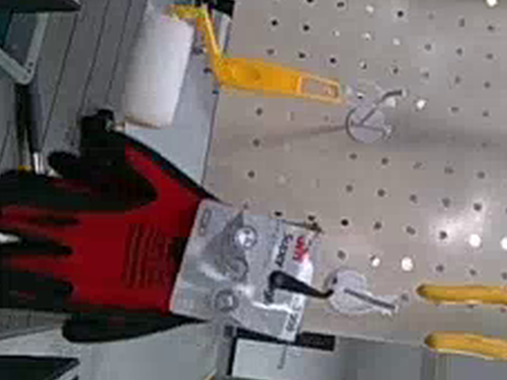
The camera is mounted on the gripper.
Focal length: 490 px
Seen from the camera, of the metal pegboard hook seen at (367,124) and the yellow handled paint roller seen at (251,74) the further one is the metal pegboard hook.
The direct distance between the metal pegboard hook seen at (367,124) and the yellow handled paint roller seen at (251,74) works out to thirteen centimetres.
